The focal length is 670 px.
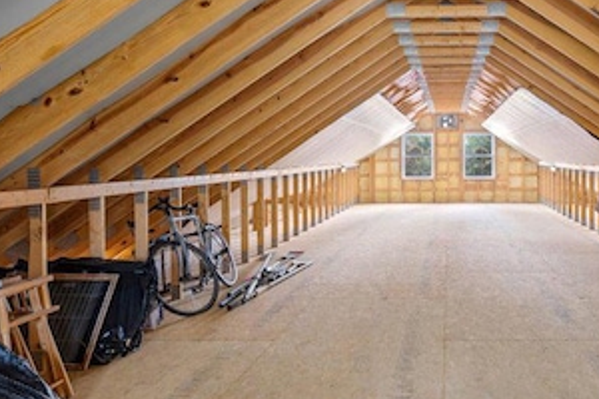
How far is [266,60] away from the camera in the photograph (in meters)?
5.18

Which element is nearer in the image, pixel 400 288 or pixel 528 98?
pixel 400 288

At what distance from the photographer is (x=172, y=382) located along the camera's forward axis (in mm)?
3642

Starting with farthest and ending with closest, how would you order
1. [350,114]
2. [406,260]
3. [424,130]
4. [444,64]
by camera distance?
[424,130], [350,114], [444,64], [406,260]

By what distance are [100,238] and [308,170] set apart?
20.7ft

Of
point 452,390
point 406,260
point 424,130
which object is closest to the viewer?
point 452,390

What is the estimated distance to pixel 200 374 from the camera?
374cm

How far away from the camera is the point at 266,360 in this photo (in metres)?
3.88

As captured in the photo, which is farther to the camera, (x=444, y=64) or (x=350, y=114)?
(x=350, y=114)

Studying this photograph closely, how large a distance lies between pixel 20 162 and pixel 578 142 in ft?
25.4

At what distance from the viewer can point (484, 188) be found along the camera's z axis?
1659 centimetres

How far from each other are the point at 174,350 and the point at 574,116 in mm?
6122

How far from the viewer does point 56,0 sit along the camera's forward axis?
3035 mm

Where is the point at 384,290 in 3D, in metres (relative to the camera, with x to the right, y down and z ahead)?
(0.73, 0.76, 5.64)

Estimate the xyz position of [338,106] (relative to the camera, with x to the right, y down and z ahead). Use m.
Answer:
(0.55, -1.26, 9.07)

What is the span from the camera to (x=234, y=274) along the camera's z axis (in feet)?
20.6

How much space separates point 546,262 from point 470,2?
2848 mm

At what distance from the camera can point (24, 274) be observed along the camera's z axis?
13.8ft

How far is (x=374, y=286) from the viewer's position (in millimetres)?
5835

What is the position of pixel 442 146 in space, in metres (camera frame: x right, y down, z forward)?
(3.67, -1.36, 16.84)

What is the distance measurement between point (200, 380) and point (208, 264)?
1.80 meters

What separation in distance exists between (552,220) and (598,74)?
22.0 feet

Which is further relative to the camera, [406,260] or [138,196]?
[406,260]
